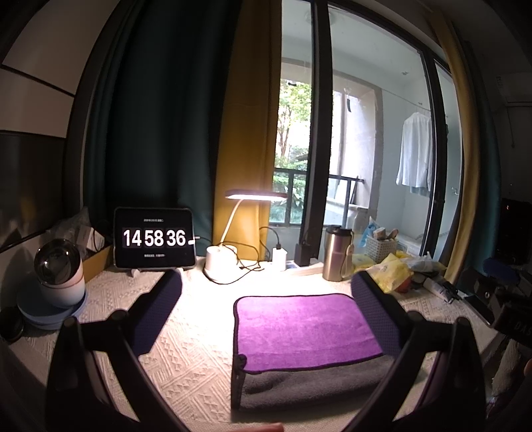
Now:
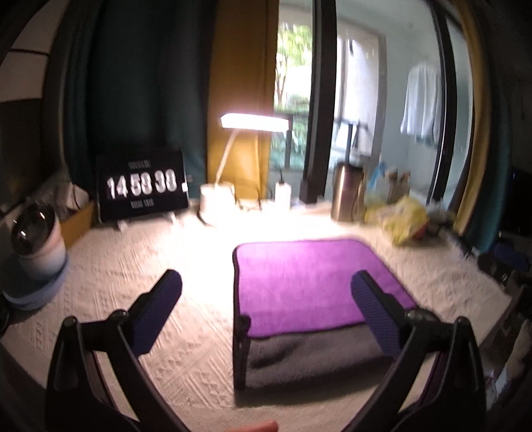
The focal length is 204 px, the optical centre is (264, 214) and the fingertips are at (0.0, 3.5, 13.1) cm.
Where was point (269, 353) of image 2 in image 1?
[260, 384]
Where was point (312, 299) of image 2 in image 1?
[298, 346]
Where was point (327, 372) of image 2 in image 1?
[306, 398]
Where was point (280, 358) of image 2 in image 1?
[268, 388]
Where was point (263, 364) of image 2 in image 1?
[255, 391]
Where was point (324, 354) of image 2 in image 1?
[305, 386]
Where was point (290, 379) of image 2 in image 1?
[276, 403]
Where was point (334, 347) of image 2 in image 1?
[313, 381]
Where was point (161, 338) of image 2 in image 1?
[171, 368]
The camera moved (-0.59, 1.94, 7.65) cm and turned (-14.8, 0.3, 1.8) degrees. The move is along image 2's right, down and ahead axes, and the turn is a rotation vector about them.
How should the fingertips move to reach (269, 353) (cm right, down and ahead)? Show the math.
Match in image 1: (260, 384)
Lens distortion: too large to triangulate
Depth ≈ 19.3 cm
Right of the camera ≈ 0.6 cm
Down from the camera ≈ 15.9 cm
Offset = (right, down, depth) - fingertips = (0.6, 15.9, 19.3) - (0.0, 3.5, 13.1) = (0.6, 12.4, 6.2) cm
Would the fingertips close on that exact spot? no
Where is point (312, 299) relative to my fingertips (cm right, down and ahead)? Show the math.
Match in image 1: (298, 346)
Lens distortion: too large to triangulate
Depth ≈ 28.3 cm
Right of the camera ≈ 7.2 cm
Down from the camera ≈ 12.9 cm
Offset = (right, down, depth) - fingertips = (7.2, 12.9, 28.3) - (0.0, 3.5, 13.1) = (7.2, 9.4, 15.2) cm
Would the fingertips close on that exact spot? no
